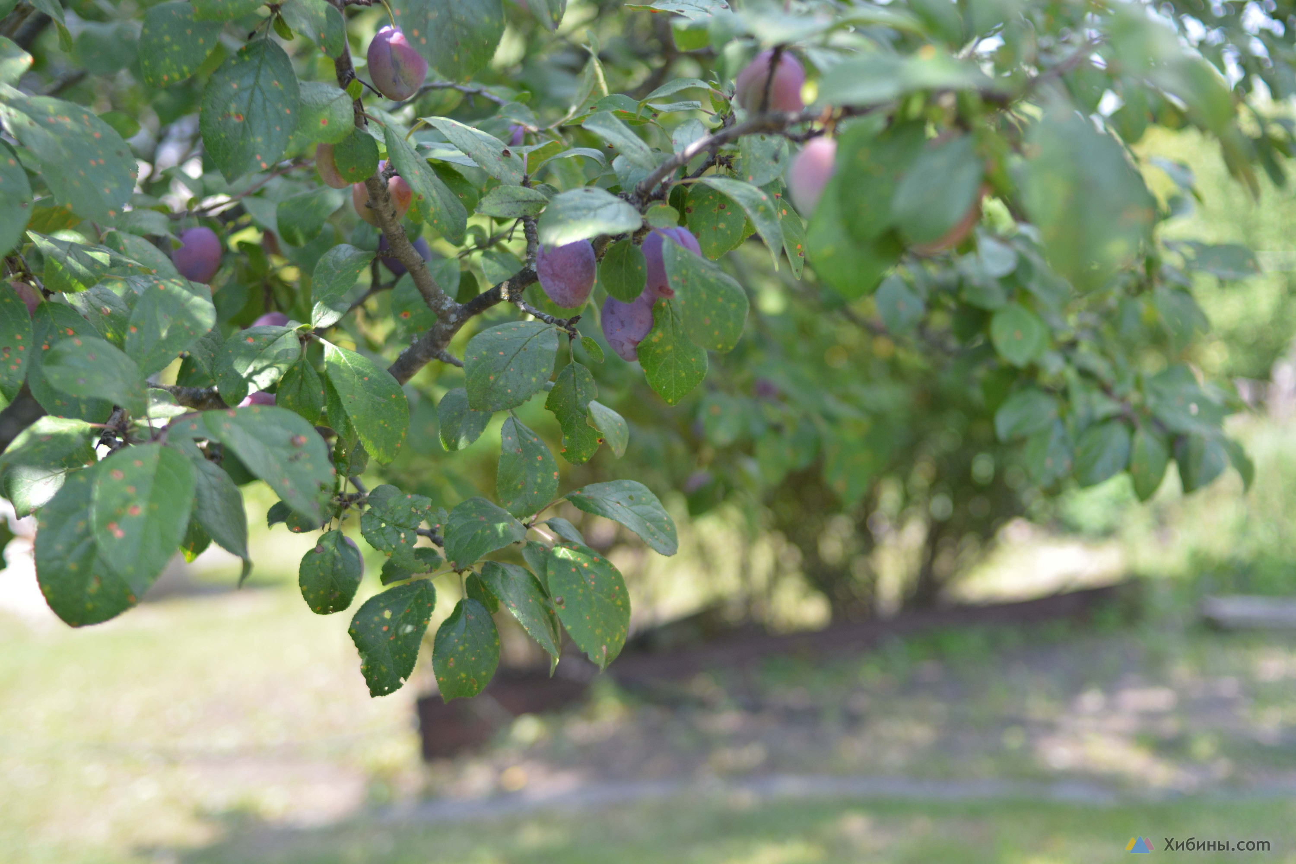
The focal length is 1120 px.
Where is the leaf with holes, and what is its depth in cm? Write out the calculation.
Location: (77, 558)
Edge pixels: (68, 475), (91, 623)
Apparent span = sqrt((91 - 68)^2 + (623 - 475)^2) = 150 px
Actual span: about 6.3 cm
Depth = focal length * actual span / apparent span = 1120 * 6.3 / 150 = 47.0 cm
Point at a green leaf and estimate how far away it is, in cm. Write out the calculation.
Location: (1085, 197)
Edge pixels: (1055, 103), (1108, 276)
Apparent span = sqrt((1108 - 1055)^2 + (276 - 103)^2) = 181 px
Actual span: about 6.3 cm
Depth = focal length * actual span / apparent span = 1120 * 6.3 / 181 = 39.0 cm
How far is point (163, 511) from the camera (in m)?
0.46
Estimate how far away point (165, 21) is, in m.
0.64
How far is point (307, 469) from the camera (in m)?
0.48
